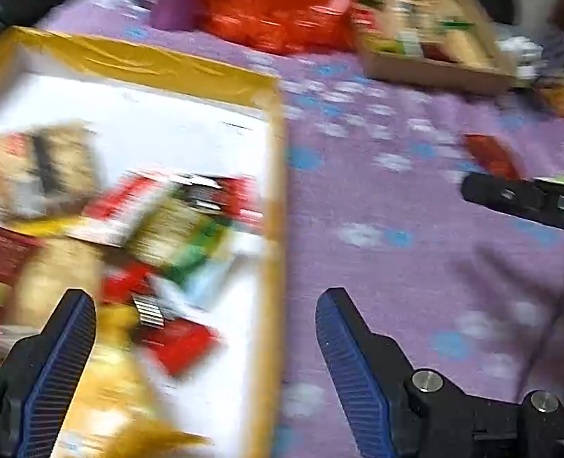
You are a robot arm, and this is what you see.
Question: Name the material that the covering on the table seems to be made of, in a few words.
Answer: fabric, probably

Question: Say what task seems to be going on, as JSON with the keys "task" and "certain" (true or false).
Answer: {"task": "picking up or sorting small packaged items in a box", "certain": false}

Question: Pick the farther one: pixel (117, 76) or the purple tablecloth seen at (400, 284).
Answer: Pixel (117, 76)

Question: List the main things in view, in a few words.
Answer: gripper fingers, boxes, colourful small packages, patterned cloth, black object

